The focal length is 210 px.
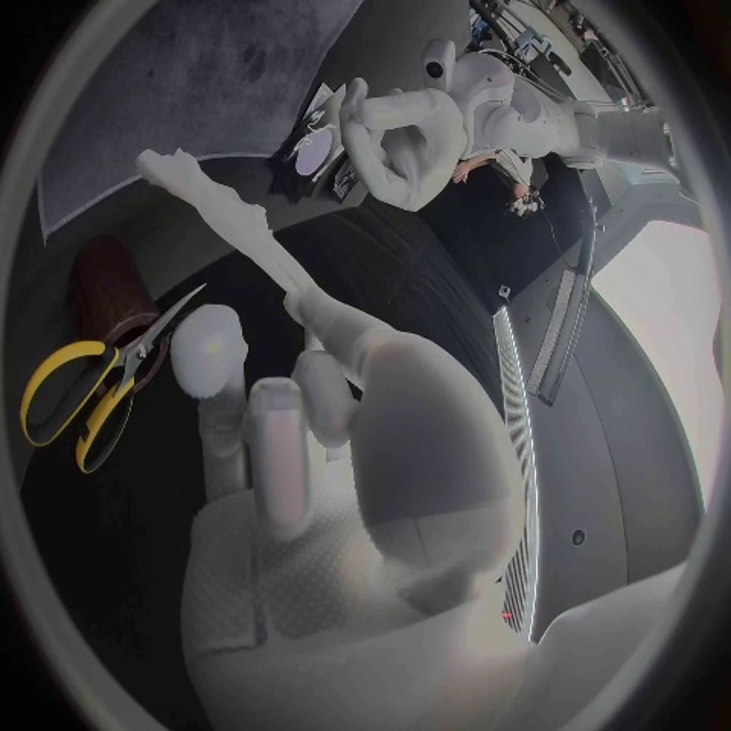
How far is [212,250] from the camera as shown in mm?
253

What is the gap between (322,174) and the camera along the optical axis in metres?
0.36

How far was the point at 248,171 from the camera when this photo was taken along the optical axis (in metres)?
0.21

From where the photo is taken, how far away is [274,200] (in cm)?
30.5

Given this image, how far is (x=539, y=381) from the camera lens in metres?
0.50

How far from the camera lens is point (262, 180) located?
0.25m

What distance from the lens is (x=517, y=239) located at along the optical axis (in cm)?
189.7

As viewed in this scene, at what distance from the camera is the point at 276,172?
257mm

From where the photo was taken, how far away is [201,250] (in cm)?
23.2
